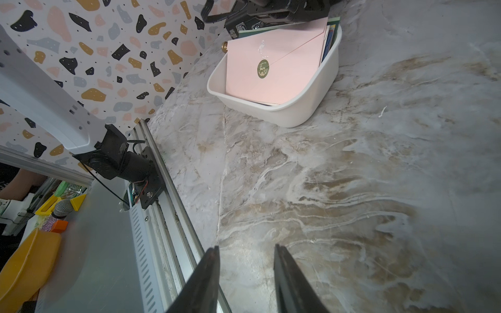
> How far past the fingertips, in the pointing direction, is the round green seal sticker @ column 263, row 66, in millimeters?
Roughly 292 mm
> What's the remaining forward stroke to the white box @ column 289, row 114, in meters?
Roughly 0.188 m
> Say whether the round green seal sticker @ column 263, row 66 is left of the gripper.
No
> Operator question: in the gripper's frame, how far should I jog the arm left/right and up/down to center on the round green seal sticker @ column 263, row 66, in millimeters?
Right 27 mm / up 80 mm
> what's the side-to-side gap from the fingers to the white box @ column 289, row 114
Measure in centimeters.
Right 5.9 cm
